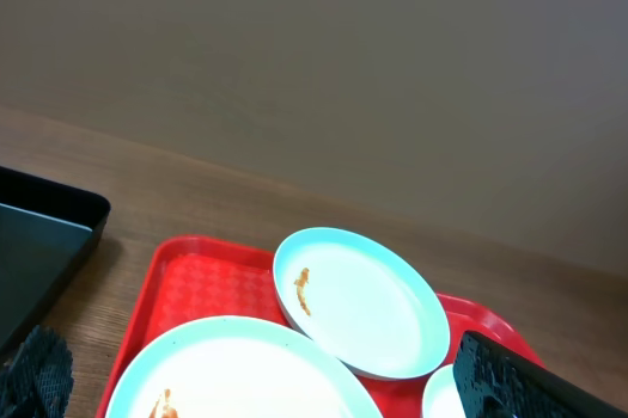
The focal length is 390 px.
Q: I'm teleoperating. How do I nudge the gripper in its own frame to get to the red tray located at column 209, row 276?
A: 5.1 cm left, 14.5 cm down, 24.1 cm forward
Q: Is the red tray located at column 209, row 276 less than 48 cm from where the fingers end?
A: yep
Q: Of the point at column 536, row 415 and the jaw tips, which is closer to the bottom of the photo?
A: the point at column 536, row 415
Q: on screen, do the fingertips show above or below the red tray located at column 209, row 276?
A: below
